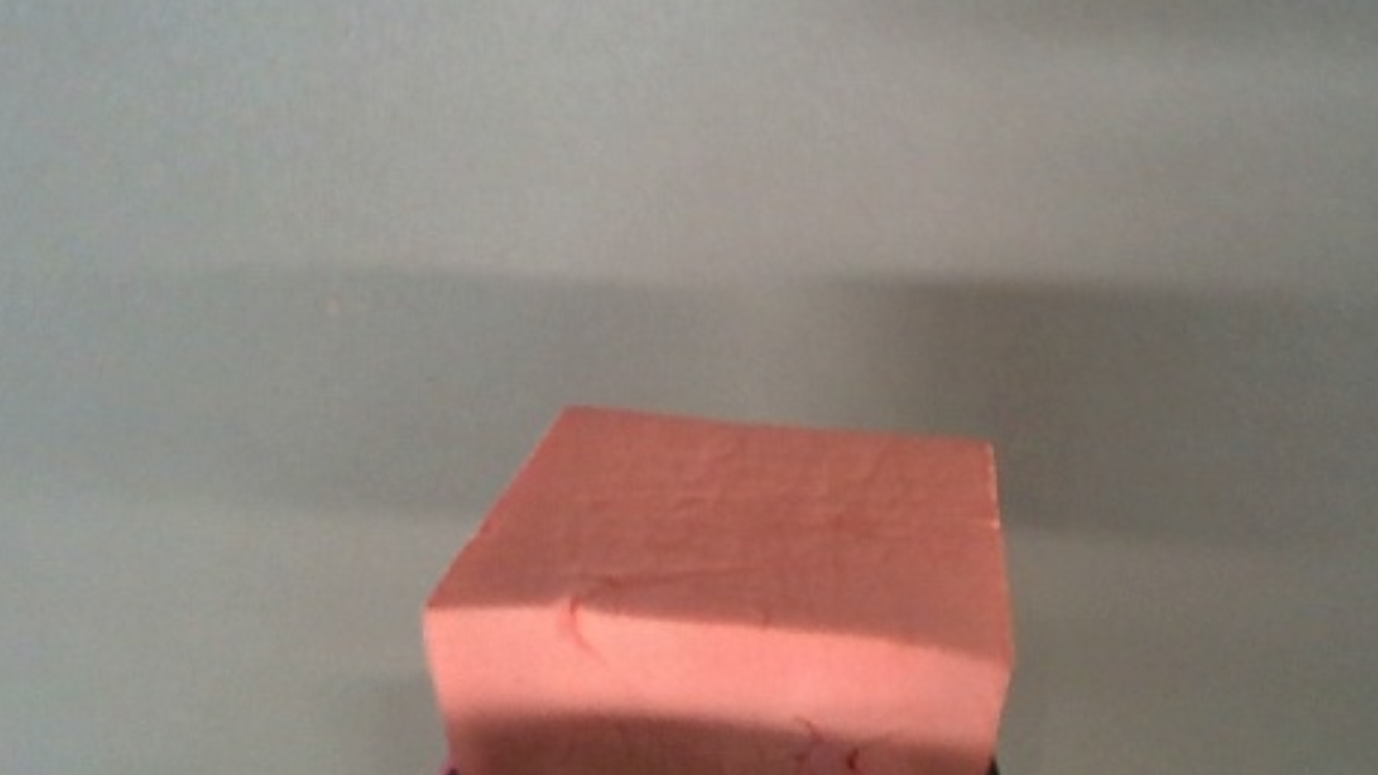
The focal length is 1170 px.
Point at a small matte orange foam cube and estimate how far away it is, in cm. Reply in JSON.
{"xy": [722, 641], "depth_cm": 11.8}
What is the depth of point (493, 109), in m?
0.254
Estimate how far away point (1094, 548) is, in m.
0.283
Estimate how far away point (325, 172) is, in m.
0.264
